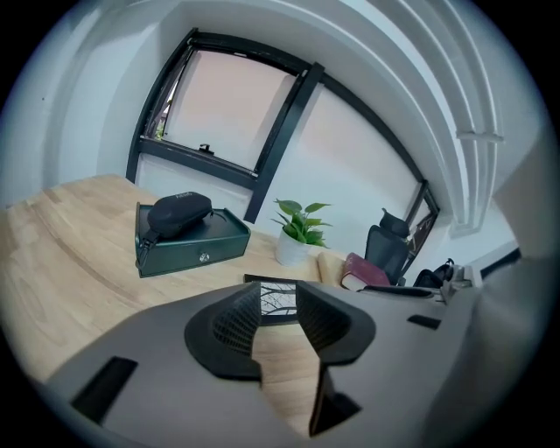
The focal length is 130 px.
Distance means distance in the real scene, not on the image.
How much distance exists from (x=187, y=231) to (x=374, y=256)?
1033mm

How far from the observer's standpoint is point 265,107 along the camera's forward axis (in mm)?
691

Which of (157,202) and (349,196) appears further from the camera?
(349,196)

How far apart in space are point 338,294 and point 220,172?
812 mm

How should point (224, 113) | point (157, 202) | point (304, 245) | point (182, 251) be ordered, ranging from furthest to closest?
point (224, 113) > point (304, 245) > point (182, 251) > point (157, 202)

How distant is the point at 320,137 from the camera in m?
0.777

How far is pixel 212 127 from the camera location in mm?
701

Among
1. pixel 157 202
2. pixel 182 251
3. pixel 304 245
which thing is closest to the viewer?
pixel 157 202

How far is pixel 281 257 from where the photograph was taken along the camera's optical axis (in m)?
0.381

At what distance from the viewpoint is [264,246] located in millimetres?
445

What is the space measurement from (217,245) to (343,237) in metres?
1.114

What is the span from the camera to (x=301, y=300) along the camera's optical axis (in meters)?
0.094

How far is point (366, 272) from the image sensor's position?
34.5 centimetres

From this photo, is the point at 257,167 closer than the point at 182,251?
No

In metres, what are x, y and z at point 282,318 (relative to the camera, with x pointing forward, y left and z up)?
(0.209, -0.005, -0.178)

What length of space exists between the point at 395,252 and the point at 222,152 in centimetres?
145.7

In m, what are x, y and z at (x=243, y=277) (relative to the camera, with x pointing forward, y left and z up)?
(0.268, 0.077, -0.122)

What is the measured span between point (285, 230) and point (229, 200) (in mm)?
586

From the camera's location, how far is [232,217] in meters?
0.363

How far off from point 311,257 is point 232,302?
0.476 m

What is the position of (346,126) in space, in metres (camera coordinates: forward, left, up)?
(0.768, -0.480, 0.684)

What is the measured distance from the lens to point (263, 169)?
0.715 metres
